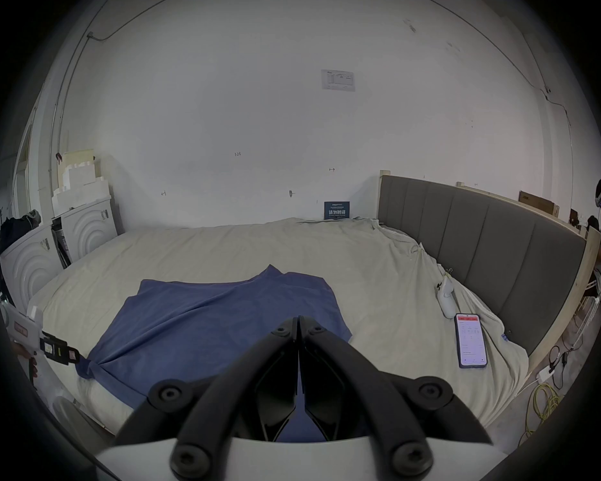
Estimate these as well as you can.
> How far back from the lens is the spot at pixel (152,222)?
118.5 cm
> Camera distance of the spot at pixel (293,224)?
109.2 cm
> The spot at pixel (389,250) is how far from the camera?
67.2 cm
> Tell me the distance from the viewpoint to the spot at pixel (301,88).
90.2 cm
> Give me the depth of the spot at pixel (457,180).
113.6 cm
